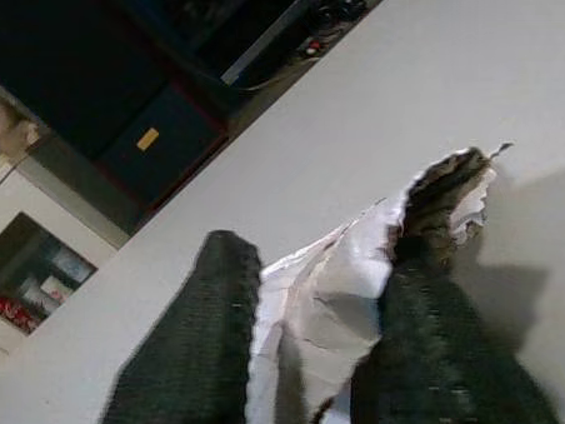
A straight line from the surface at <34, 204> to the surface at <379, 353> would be 0.997 metres long.
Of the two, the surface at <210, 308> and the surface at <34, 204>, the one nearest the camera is the surface at <210, 308>.
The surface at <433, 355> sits 0.068 metres from the camera.
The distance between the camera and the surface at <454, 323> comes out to 0.072 metres.
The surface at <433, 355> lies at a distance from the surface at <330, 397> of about 0.030 metres.
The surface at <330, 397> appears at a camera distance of 0.092 metres.
